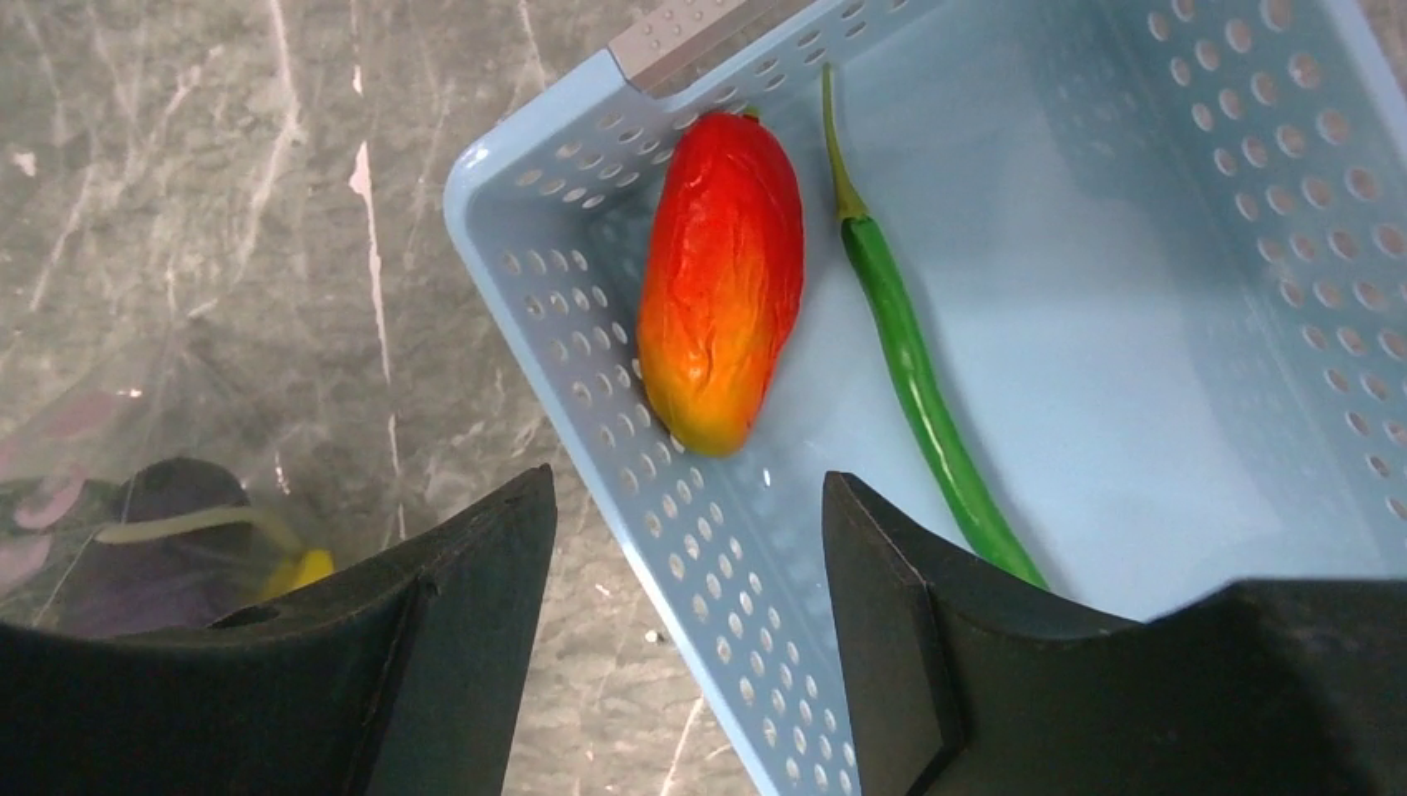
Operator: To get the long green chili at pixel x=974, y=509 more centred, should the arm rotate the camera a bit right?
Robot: Yes
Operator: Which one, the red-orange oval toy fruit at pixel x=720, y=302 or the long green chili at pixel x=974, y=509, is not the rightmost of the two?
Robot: The red-orange oval toy fruit
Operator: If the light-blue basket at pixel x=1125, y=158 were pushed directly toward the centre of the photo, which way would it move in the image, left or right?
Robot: Left
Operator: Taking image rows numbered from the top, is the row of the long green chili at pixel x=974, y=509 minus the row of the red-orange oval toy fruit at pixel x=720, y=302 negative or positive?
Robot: Positive
